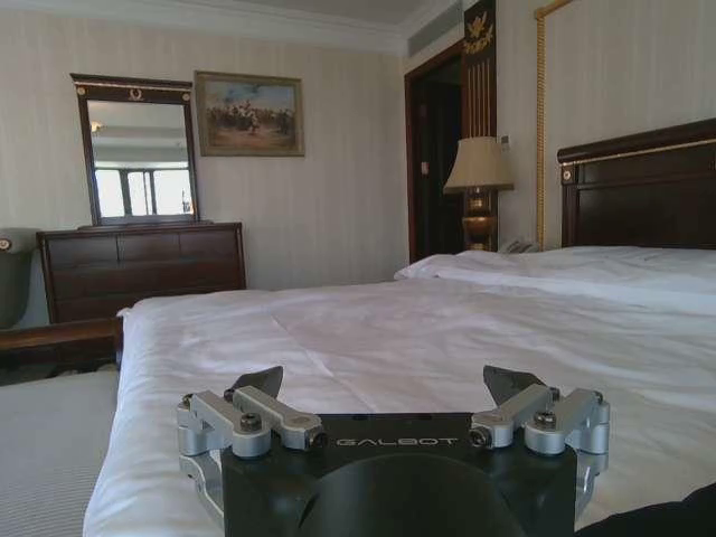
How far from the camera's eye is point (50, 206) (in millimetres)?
2909

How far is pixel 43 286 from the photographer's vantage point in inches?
112.33

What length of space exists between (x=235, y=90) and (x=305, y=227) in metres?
1.170

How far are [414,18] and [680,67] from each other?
2315mm

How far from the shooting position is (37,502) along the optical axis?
679mm

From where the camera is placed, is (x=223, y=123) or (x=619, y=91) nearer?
(x=619, y=91)

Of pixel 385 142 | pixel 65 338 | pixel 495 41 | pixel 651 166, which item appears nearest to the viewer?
pixel 65 338

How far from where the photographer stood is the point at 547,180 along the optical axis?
2532 mm

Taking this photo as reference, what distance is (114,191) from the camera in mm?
3018

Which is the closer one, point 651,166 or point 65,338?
point 65,338

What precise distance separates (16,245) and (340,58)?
2.682 m

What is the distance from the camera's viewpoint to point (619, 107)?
2.105 m

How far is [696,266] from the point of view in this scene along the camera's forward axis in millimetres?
1098

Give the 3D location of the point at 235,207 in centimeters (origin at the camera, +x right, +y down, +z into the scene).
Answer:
(-96.7, -51.6, 340.5)

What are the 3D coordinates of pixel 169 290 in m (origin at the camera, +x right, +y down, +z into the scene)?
(-1.225, 0.103, 2.817)

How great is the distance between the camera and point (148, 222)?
3.123m

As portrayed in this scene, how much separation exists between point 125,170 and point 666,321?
10.547 feet

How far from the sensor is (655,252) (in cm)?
180.9

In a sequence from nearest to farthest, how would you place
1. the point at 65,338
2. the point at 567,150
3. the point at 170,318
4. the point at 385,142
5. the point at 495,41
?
the point at 170,318 < the point at 65,338 < the point at 567,150 < the point at 495,41 < the point at 385,142

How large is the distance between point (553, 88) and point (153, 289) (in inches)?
104.67

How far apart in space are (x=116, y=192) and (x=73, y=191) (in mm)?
269

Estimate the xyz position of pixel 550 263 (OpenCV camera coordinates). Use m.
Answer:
(0.681, -0.039, 1.573)

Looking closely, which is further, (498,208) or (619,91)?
(498,208)
